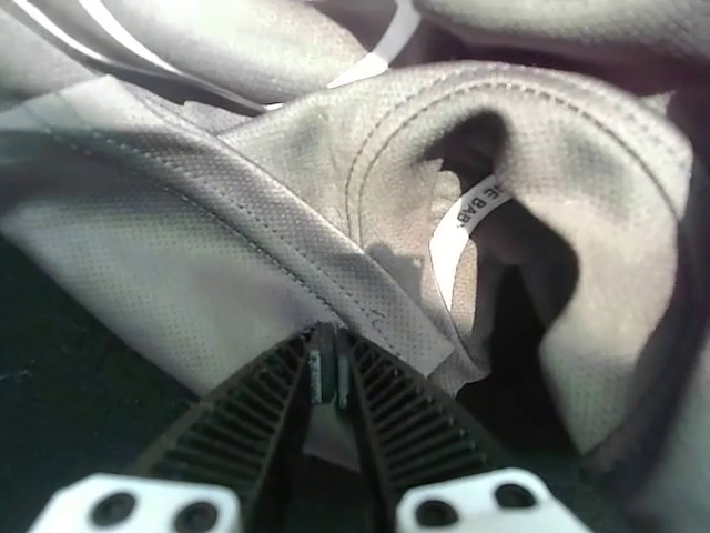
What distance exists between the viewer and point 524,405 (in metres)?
0.148

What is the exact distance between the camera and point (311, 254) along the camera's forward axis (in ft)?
0.419

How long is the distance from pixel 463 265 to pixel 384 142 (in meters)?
0.040

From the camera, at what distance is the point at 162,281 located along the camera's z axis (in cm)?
13.3

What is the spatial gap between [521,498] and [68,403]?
148 mm

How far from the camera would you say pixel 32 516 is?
18.1cm

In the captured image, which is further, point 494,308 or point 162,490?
point 494,308

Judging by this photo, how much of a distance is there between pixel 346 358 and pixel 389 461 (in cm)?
3.6

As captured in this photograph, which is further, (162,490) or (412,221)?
(412,221)

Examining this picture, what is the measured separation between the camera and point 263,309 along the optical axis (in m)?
0.134

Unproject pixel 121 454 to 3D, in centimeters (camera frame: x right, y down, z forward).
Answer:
(-7.7, 6.6, 17.1)

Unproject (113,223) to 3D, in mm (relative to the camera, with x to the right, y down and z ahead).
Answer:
(-61, -9, 131)

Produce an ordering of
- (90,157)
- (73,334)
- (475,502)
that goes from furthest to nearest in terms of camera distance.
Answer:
(73,334), (90,157), (475,502)

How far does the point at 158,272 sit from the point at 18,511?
4.79 inches

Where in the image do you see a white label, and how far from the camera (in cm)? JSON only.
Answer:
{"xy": [466, 228], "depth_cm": 12.8}

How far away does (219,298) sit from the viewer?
134mm

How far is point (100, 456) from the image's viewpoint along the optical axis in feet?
0.564

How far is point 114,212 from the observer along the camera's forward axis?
130 mm
